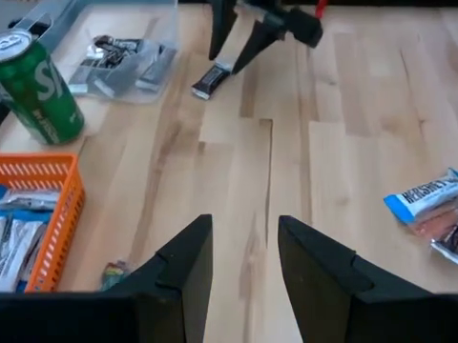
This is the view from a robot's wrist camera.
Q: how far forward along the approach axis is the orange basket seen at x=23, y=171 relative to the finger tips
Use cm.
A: 20
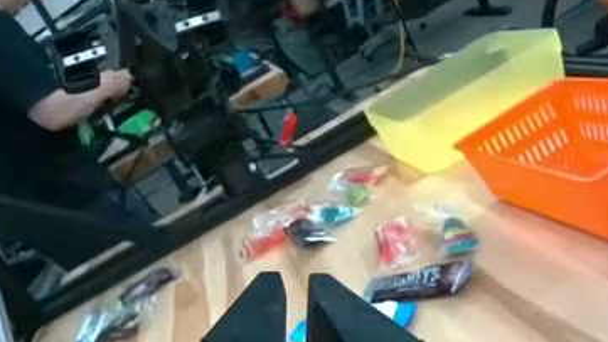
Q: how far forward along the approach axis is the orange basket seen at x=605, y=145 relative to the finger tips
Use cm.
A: 33
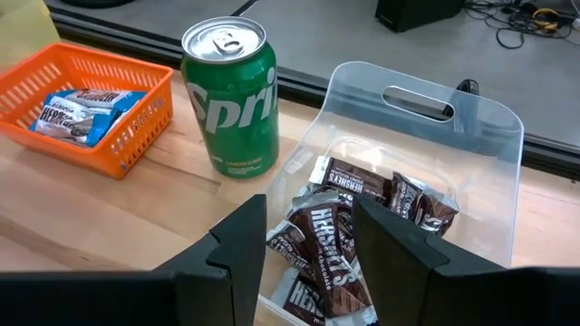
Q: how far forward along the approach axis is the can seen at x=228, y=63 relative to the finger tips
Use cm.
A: 9
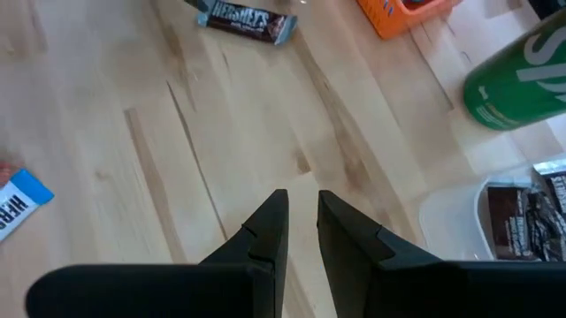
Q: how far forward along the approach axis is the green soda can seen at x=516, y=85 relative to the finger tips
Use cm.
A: 11
